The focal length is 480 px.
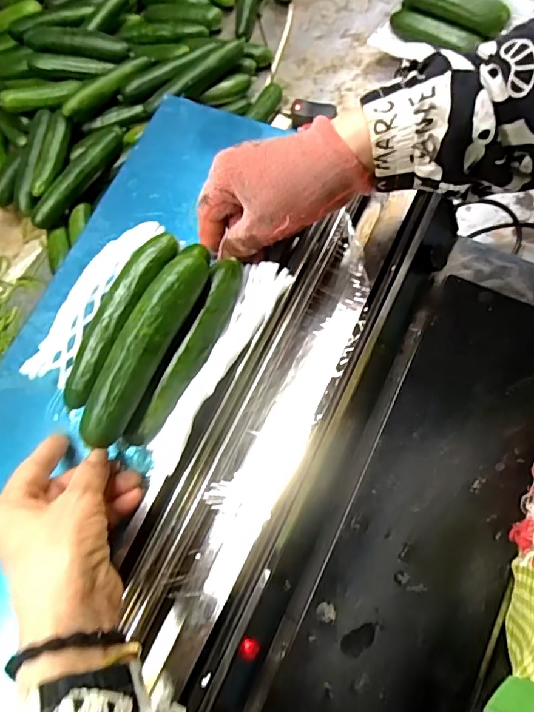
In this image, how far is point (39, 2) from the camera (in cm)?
72.4

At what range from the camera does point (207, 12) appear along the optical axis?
678 mm

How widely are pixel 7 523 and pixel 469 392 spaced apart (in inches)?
13.39

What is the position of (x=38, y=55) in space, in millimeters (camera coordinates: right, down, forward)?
(-313, -412, 657)

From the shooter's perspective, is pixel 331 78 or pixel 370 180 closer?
pixel 370 180

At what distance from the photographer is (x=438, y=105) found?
0.261 metres

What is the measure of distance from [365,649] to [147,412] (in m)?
0.229

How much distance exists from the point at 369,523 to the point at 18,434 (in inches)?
11.19

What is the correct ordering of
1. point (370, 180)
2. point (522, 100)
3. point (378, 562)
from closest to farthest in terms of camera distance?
point (522, 100)
point (370, 180)
point (378, 562)

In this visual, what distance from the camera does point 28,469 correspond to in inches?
12.48

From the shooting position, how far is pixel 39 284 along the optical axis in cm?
61.8

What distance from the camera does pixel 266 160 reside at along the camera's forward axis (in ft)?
1.001

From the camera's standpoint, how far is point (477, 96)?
258 millimetres

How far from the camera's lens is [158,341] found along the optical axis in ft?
1.034

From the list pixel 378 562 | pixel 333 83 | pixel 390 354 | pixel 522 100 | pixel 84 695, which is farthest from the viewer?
pixel 333 83

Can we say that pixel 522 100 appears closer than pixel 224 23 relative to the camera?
Yes

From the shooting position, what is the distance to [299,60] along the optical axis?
664 millimetres

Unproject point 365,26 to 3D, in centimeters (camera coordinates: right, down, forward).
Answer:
(13.5, -45.2, 65.9)

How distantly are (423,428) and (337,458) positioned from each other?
7.4cm

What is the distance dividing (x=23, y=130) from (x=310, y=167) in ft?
1.777

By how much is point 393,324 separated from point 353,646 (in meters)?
0.249

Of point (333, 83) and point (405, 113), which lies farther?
point (333, 83)

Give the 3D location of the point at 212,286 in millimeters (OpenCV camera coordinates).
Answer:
(-39, -49, 339)
